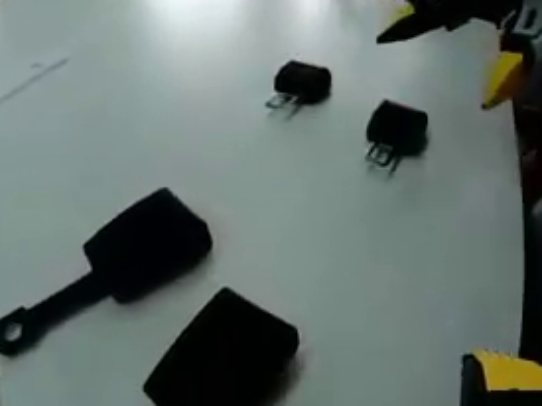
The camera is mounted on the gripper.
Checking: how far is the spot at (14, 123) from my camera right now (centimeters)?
38.7 centimeters, roughly.

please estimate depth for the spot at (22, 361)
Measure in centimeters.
The depth is 20.7 centimeters.

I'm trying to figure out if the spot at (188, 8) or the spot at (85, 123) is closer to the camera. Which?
It's the spot at (85, 123).

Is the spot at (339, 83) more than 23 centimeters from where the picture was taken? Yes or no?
Yes.

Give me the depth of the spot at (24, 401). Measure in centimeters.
Maybe 18.9 centimeters.

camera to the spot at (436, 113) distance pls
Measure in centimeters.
Approximately 40.0 centimeters.

